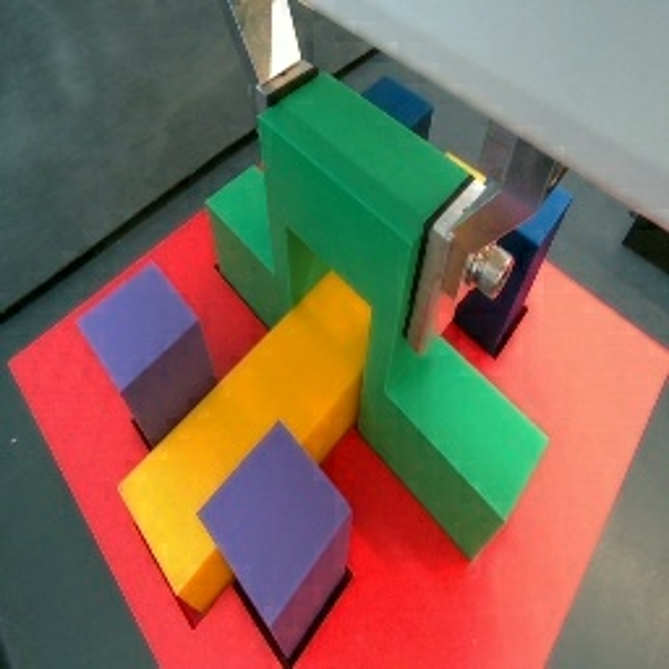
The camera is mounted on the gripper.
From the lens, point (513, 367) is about 195 millimetres away.
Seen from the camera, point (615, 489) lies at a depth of 168 millimetres.
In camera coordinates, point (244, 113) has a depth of 355 millimetres.
